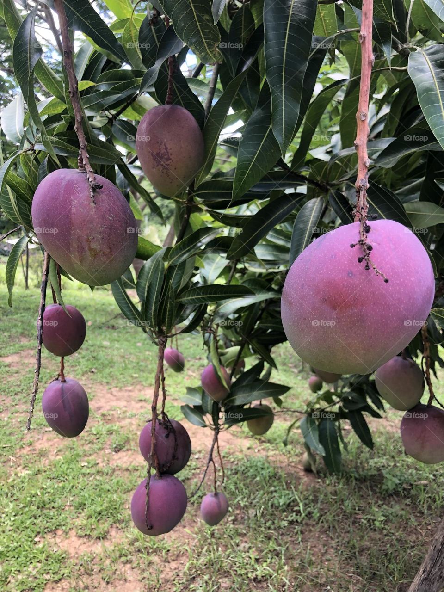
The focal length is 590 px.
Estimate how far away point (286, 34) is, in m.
0.68
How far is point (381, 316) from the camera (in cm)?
57.7
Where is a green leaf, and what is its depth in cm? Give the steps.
Location: (25, 69)
Edges: (27, 15), (55, 159)
Span in pixels = sqrt((55 - 27)**2 + (159 - 15)**2) = 147 px
Real span ~ 17.3 cm
Distance = focal length * real span / span in pixels = 590 * 17.3 / 147 = 69.4 cm
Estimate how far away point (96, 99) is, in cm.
91.1
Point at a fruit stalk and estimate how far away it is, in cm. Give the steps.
Location: (152, 425)
Edges: (147, 528), (162, 336)
Span in pixels = sqrt((162 - 147)**2 + (528 - 336)**2) = 193 px
Real span ~ 29.4 cm
Distance = focal length * real span / span in pixels = 590 * 29.4 / 193 = 89.9 cm
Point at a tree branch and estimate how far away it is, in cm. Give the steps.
Location: (38, 336)
Edges: (27, 430), (47, 253)
Span in pixels = sqrt((47 - 27)**2 + (430 - 253)**2) = 178 px
Real span ~ 21.3 cm
Distance = focal length * real span / span in pixels = 590 * 21.3 / 178 = 70.6 cm
